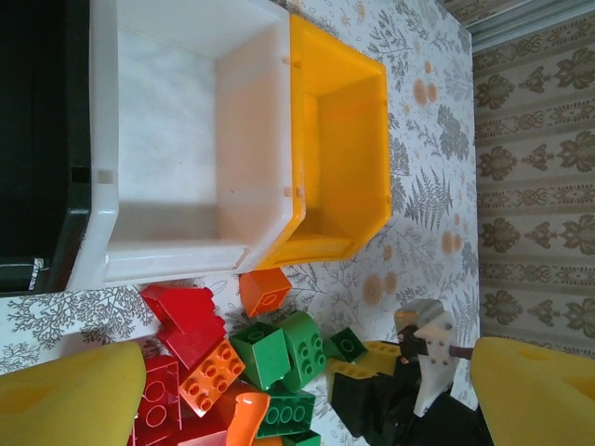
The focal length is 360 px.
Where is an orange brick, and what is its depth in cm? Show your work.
Location: (265, 290)
Endpoints: (240, 297), (291, 283)
Size in the image = √((291 − 240)² + (297 − 283)²) = 53 px
Actual size ≈ 4.4 cm
Depth = focal length × actual size ÷ size in the image = 360 × 4.4 ÷ 53 = 29.9 cm
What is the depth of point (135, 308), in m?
0.244
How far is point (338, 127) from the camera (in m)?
0.357
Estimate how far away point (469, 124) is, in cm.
67.0
